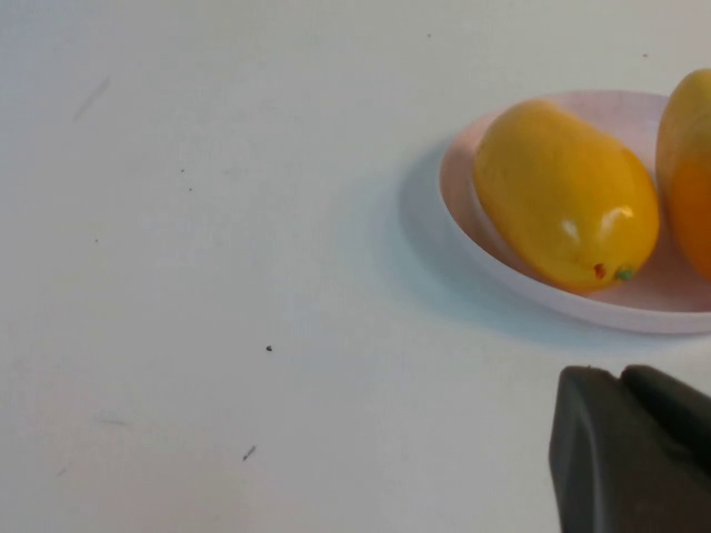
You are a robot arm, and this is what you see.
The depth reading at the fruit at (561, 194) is 10.8 inches.
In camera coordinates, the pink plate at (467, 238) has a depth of 12.2 inches.
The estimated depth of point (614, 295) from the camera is 11.7 inches.
